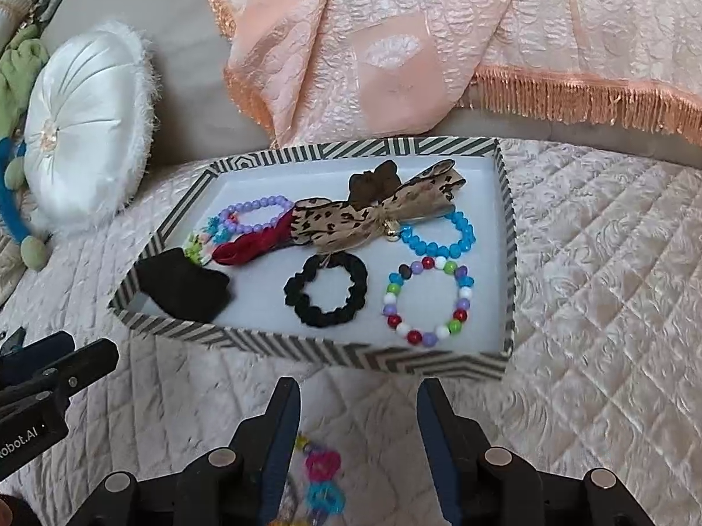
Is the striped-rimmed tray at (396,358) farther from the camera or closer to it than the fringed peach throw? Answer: closer
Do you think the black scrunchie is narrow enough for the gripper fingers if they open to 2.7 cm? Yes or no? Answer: no
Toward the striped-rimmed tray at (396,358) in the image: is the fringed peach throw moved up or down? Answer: down
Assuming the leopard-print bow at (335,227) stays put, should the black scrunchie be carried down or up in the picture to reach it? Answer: up
